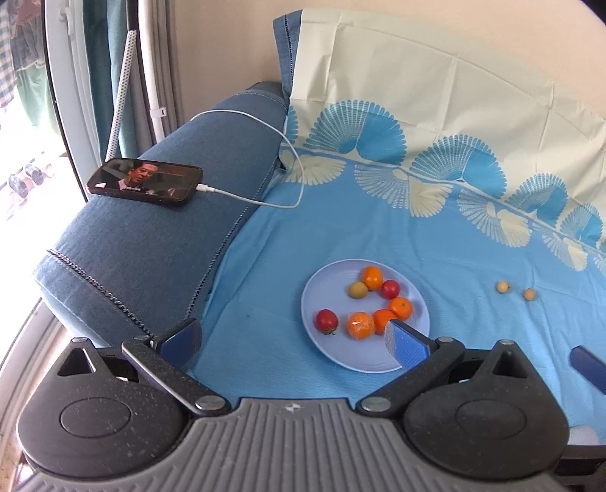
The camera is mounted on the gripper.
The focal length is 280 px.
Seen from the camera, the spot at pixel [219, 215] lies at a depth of 40.2 centimeters.
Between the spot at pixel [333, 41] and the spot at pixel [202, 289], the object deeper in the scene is the spot at pixel [333, 41].
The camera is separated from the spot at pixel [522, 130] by 51.8 centimeters.
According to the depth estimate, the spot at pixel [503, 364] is 7.5 centimeters from the camera.
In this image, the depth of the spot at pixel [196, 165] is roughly 38.7 centimeters.
